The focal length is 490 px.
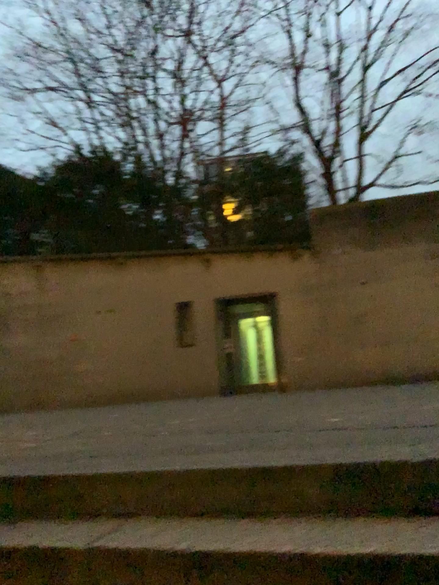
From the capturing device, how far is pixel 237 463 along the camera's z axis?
69.3 inches

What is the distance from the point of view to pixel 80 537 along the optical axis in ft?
5.19

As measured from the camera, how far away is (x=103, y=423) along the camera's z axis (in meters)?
4.53

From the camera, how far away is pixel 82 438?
12.9 ft

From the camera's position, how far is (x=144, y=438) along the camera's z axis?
349 cm

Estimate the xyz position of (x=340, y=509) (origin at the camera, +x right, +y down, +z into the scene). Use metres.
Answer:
(0.39, 0.71, 1.55)

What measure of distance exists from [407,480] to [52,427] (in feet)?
11.8

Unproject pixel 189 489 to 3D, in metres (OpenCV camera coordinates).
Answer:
(-0.10, 0.73, 1.75)

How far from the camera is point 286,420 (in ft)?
13.1

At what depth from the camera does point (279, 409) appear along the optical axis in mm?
4336

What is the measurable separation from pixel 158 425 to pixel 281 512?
8.56ft

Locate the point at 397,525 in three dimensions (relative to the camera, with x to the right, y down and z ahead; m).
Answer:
(0.50, 0.66, 1.35)

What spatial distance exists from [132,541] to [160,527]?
9 cm

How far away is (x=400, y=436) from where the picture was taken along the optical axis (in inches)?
69.1

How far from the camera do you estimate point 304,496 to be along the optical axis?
1.60 meters
